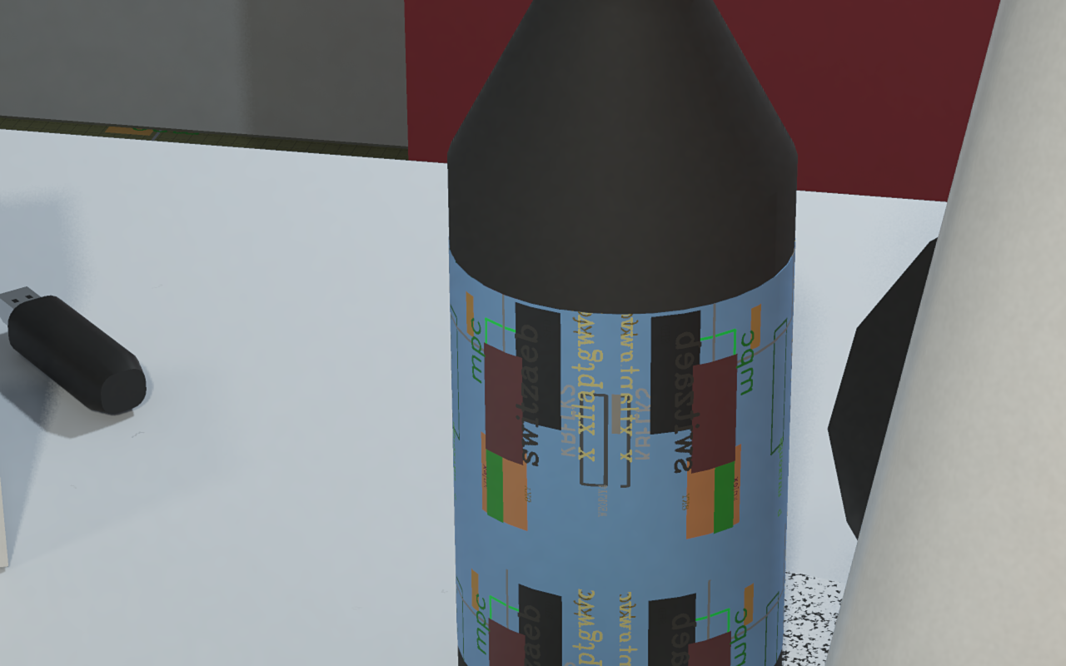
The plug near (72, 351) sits 71.3 cm from the camera.
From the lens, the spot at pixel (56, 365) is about 71.7 cm away.
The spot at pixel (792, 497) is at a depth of 67.7 cm.
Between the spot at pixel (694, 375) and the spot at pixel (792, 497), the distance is 13.7 cm.
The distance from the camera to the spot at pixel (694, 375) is 54.6 cm.
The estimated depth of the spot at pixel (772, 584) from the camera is 58.0 cm.
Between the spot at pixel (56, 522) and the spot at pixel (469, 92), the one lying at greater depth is the spot at pixel (469, 92).
